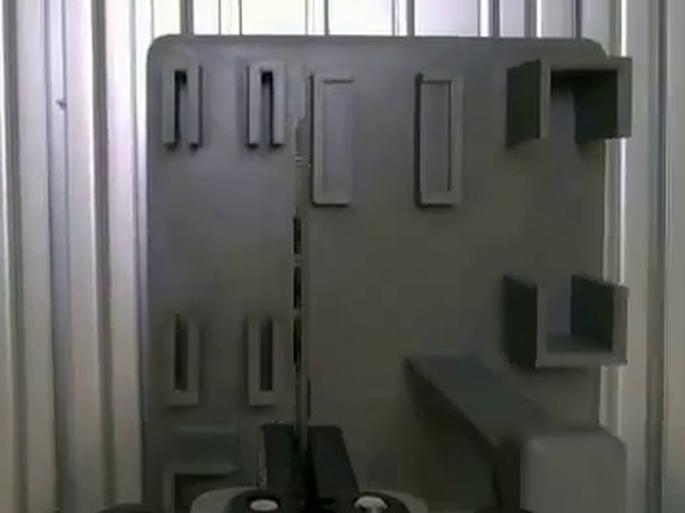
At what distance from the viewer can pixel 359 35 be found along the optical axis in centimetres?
33.7

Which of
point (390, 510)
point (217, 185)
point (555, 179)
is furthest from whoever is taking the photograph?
point (555, 179)

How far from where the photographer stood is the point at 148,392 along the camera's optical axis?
0.337m

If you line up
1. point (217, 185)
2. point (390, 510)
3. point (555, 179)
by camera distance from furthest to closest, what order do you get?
point (555, 179) > point (217, 185) > point (390, 510)

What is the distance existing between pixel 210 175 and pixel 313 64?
68mm

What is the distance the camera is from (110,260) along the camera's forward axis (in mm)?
332

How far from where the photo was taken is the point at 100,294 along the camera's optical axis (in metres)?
0.334

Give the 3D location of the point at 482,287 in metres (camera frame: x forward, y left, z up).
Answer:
(0.355, -0.062, -0.013)

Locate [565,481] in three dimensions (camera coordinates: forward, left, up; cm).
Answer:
(22.1, -6.1, -6.2)

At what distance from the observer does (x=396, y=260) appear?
34.7 centimetres

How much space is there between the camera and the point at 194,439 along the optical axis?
335mm

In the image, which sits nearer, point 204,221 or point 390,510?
point 390,510

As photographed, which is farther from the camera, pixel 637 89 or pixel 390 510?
pixel 637 89

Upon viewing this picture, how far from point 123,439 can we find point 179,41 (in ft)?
0.597

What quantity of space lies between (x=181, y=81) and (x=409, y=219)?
0.119 m

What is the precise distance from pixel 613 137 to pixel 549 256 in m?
0.061

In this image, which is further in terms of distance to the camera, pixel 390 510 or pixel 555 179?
pixel 555 179

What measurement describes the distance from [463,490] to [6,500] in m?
0.211

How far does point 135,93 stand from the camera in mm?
328

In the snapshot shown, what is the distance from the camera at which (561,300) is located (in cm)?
36.2

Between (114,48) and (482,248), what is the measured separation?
0.620 ft

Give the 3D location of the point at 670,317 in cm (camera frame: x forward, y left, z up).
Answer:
(37.7, -15.2, -2.8)

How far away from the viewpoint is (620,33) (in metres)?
0.363
